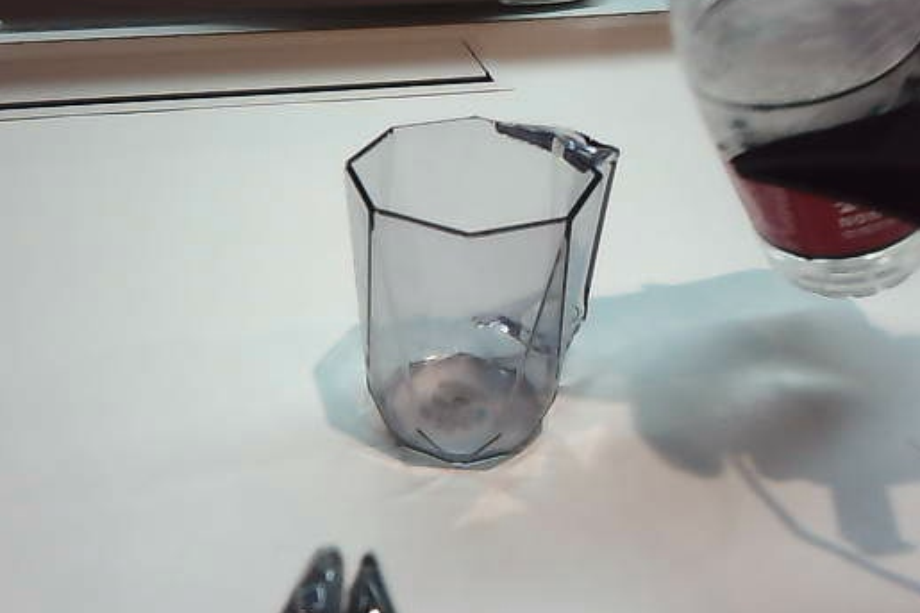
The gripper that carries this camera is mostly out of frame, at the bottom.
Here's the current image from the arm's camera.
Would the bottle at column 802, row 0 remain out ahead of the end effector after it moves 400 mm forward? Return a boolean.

False

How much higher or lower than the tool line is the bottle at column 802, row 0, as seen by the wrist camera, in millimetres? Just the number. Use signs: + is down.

-32

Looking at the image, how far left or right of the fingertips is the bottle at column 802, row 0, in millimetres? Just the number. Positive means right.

114

